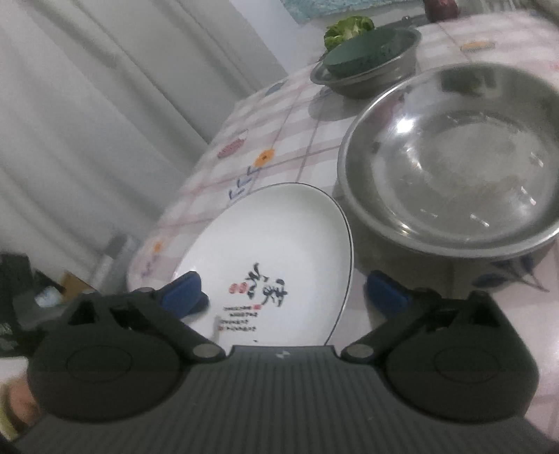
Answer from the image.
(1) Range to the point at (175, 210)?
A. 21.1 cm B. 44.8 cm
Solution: B
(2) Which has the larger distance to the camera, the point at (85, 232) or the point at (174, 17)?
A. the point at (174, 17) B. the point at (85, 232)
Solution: A
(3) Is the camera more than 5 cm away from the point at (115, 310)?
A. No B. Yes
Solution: B
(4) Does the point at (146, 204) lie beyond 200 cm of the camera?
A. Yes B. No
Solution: B
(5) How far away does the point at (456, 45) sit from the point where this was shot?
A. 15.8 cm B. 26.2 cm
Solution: B
